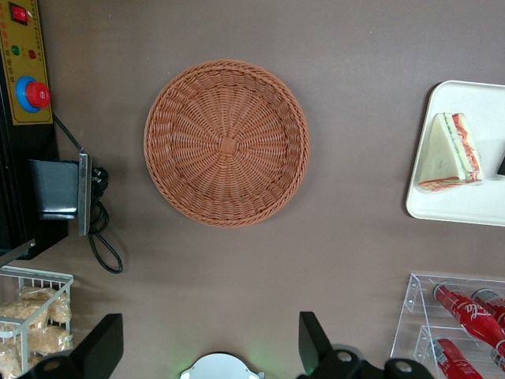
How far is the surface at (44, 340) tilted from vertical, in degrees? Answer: 58
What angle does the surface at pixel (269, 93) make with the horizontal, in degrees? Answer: 59
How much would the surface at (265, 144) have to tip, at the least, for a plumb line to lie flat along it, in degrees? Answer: 89
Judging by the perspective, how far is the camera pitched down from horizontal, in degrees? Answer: 76
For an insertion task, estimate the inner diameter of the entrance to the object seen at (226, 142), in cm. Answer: 27.6
